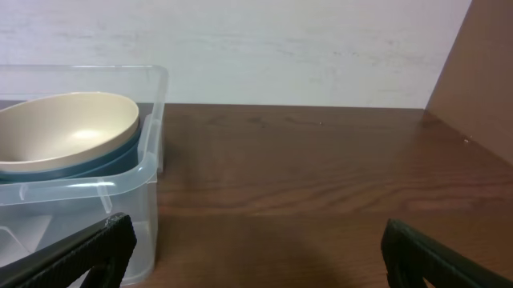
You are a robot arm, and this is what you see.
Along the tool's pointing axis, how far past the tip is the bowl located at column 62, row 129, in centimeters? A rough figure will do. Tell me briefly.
That'd be 25cm.
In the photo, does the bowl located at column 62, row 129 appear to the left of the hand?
yes
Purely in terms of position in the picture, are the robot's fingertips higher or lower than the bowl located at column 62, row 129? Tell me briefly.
The robot's fingertips are lower in the picture.
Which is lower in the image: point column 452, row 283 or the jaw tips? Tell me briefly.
In the image, point column 452, row 283 appears lower than the jaw tips.
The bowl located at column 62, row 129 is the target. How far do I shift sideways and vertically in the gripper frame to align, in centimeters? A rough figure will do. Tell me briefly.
It's 26cm to the left and 6cm down.
